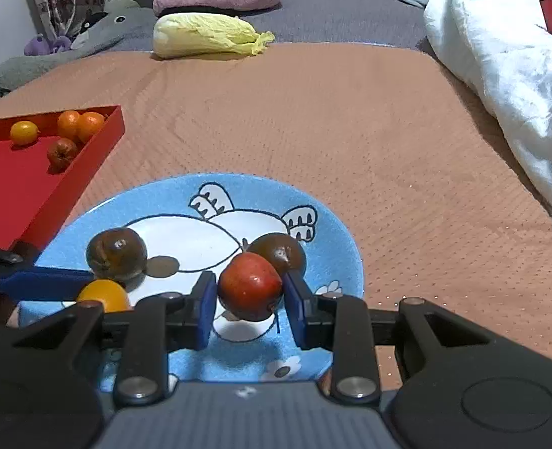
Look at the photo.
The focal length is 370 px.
(1) Pixel x=77, y=263 is less than 5 in from camera, true?
Solution: No
(2) Is pixel x=342, y=271 farther from the camera than pixel x=366, y=333, or is it the other way around?
Solution: Pixel x=342, y=271
(3) What distance is there between pixel x=342, y=271 and pixel x=77, y=263? Answer in inches.
Solution: 6.9 in
